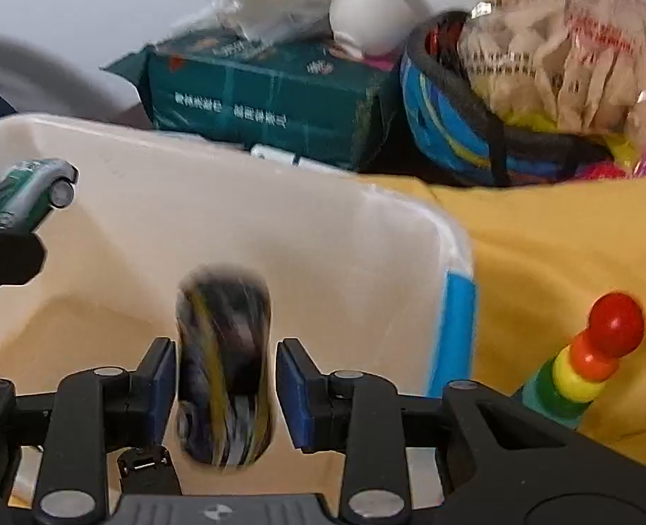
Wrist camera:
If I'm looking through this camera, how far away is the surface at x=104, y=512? 5.3 cm.
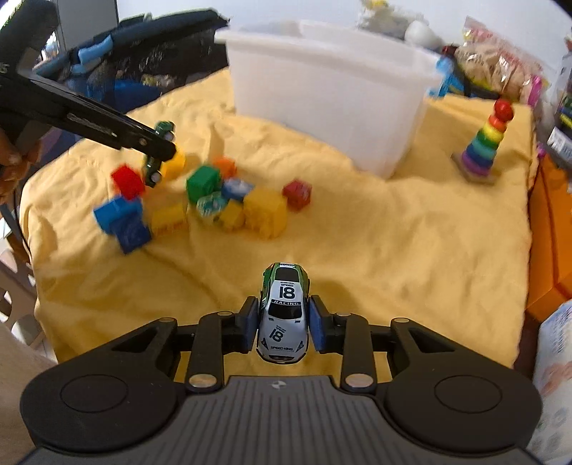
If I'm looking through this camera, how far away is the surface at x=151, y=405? 4.4 cm.
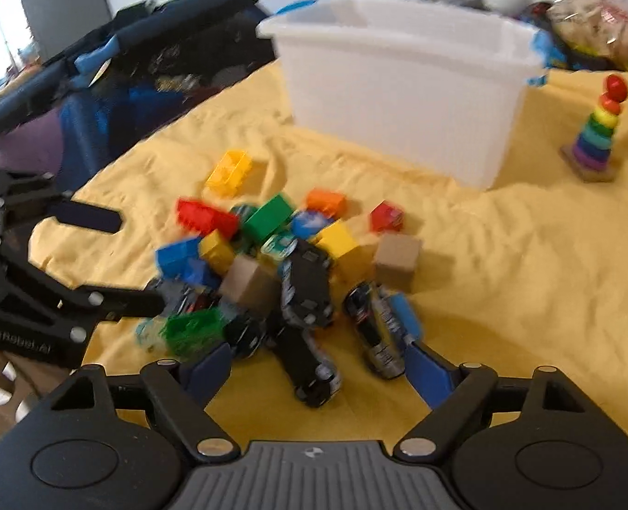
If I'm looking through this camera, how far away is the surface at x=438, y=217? 26.9 cm.
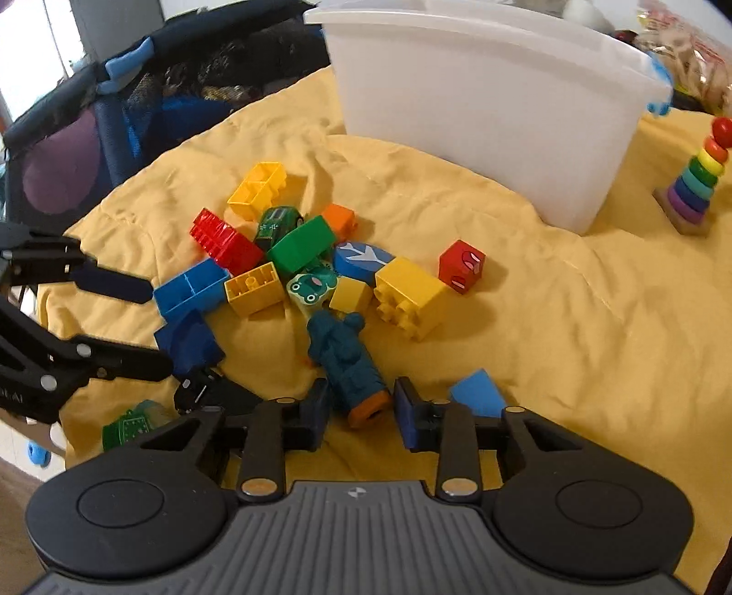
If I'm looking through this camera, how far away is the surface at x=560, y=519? 4.1 cm.
